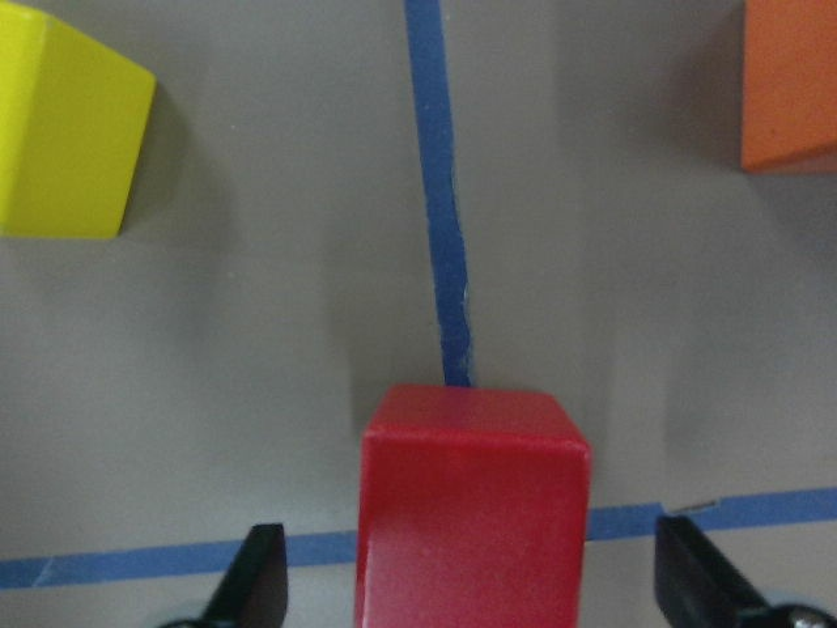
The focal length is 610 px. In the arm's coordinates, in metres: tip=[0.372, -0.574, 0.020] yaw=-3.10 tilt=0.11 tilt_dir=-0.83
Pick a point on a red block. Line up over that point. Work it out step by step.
Red block: at (475, 483)
Going straight down, the gripper lands at: (465, 533)
Gap right in the image ~ 0.003 m
Gap up in the image ~ 0.022 m
Image right, in the arm's axes = (cos(yaw), sin(yaw)) = (cos(-3.10), sin(-3.10)) = (-0.999, -0.042)
Image up, in the arm's axes = (-sin(yaw), cos(yaw)) = (0.042, -0.999)
Move = gap right * image right + gap up * image up = 0.003 * (-0.999, -0.042) + 0.022 * (0.042, -0.999) = (-0.002, -0.022) m
Goal = tip + move = (0.372, -0.574) + (-0.002, -0.022) = (0.370, -0.596) m
Length of the move = sqrt((-0.002)**2 + (-0.022)**2) = 0.022 m
Lined up before the move (within 0.02 m)? 0.022 >= 0.02, so no
